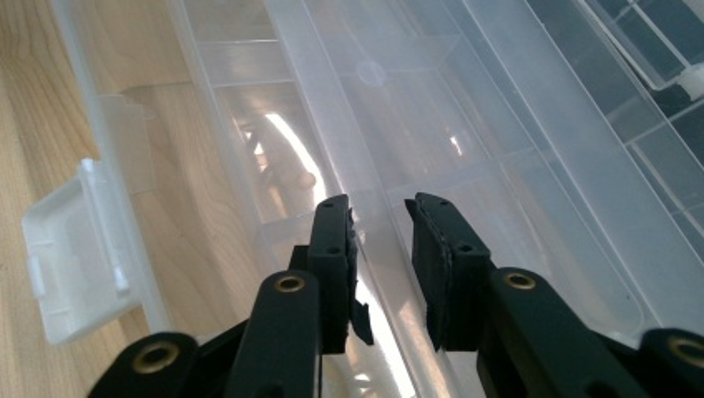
(1) Give me the depth of pixel 100,27.
Solution: Approx. 0.300 m.
(2) What is the distance between the camera and pixel 83,375?
Solution: Approx. 0.200 m.
(3) What is the depth value of pixel 492,324?
Solution: Approx. 0.070 m.
(4) Which one is more distant from the lens: pixel 238,299 or pixel 151,73?
Solution: Pixel 151,73.
(5) Depth check: which is nearer the camera, pixel 173,108 or pixel 45,355?
Solution: Pixel 45,355.
(6) Please estimate how far pixel 151,73 lies from pixel 45,355.
Solution: Approx. 0.215 m.
(7) I'd like to know the distance between pixel 83,375 and pixel 173,108.
Solution: Approx. 0.195 m.
